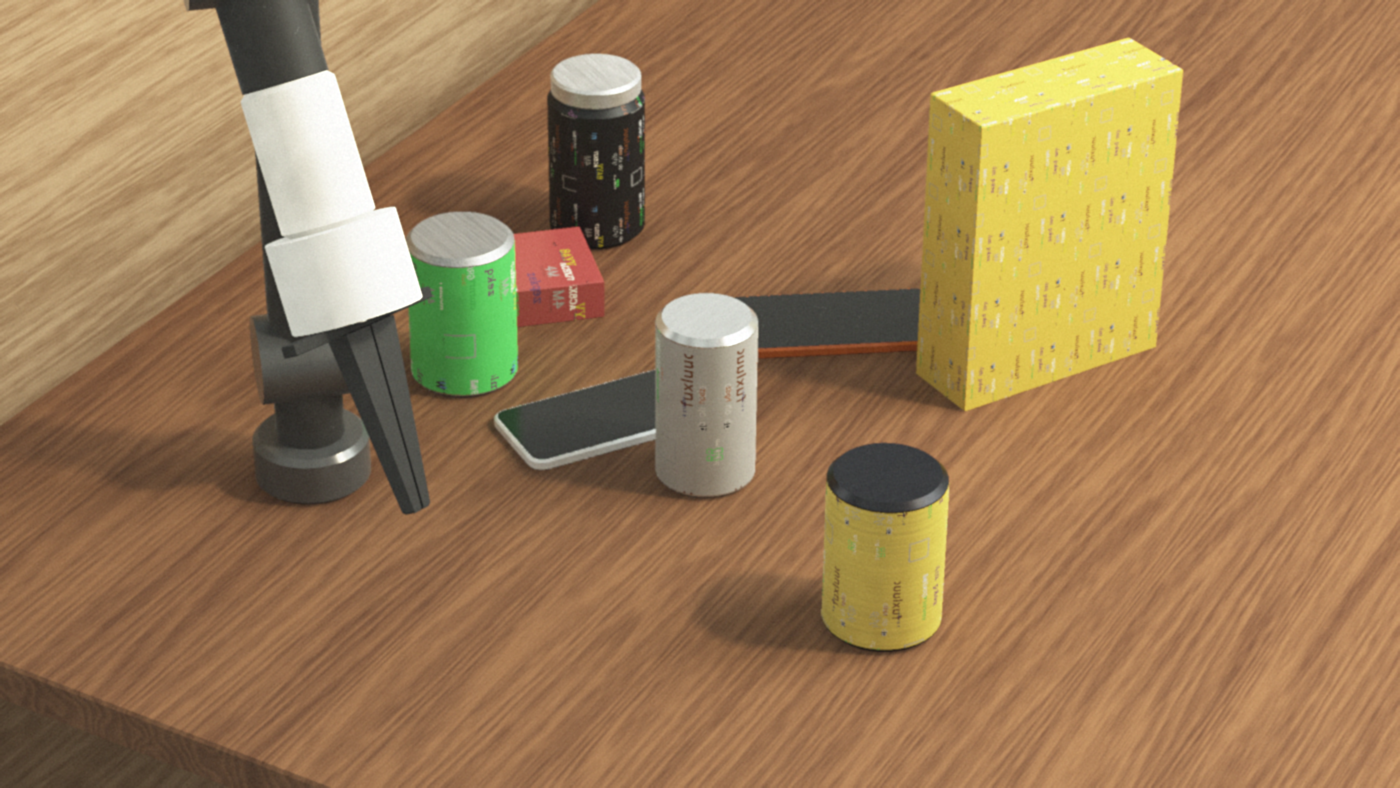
What distance is the can at pixel (463,304) from the camera at?
The depth is 2.13 meters.
what is distance of the box at pixel (556,278) to the camera
2.25 meters or so.
Give an estimate of the distance between the jar at pixel (597,149) and pixel (431,13).
I get 0.44 meters.
Less than 3 meters from the camera: is that where pixel (706,313) is?
yes
How far back from the lens is the jar at pixel (597,149)?
Around 2.30 meters.
How far back from pixel (301,31) is pixel (431,13) along the optical axis?
It's 1.12 meters farther away.
Please determine how far apart the can at pixel (463,304) and the box at pixel (556,278) are.
~0.14 meters
Could you estimate how far pixel (1093,316) is from the camera?
2.19 meters, roughly.
